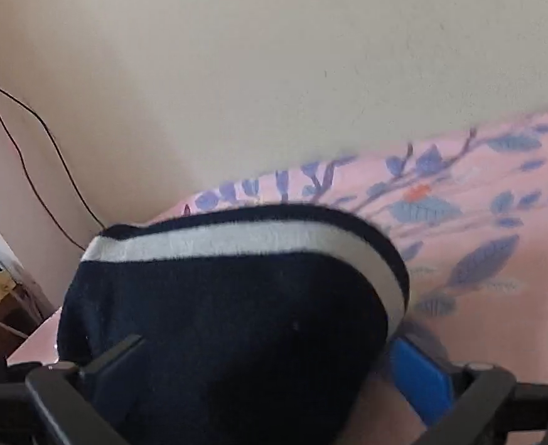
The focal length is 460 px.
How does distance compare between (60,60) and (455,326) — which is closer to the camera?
(455,326)

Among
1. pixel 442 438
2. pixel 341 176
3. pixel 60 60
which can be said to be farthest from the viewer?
pixel 60 60

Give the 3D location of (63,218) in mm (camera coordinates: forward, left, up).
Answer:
(755, 366, 8)

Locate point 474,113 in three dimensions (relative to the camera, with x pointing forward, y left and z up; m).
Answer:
(0.406, -0.190, 0.104)

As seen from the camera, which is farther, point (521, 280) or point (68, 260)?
point (68, 260)

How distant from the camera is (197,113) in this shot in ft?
1.835

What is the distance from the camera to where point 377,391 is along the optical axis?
0.658 ft

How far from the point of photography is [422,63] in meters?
0.405

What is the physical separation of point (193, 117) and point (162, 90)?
0.178 feet

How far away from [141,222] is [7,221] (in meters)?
0.230

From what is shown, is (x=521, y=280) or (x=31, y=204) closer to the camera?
(x=521, y=280)

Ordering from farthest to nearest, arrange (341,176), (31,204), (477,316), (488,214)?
(31,204)
(341,176)
(488,214)
(477,316)

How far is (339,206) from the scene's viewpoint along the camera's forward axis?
16.50 inches

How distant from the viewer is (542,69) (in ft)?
1.153

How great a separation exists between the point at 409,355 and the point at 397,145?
1.247 ft

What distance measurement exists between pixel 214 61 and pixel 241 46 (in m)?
0.040

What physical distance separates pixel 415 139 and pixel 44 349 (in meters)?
0.455

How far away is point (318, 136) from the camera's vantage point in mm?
503

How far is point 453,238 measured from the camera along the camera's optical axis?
0.280m

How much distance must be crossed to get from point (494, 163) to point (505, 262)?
0.447 ft

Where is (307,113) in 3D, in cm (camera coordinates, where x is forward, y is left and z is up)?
(49.2, -3.6, 11.7)

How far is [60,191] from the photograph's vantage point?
755 mm

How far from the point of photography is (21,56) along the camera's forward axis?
637 millimetres
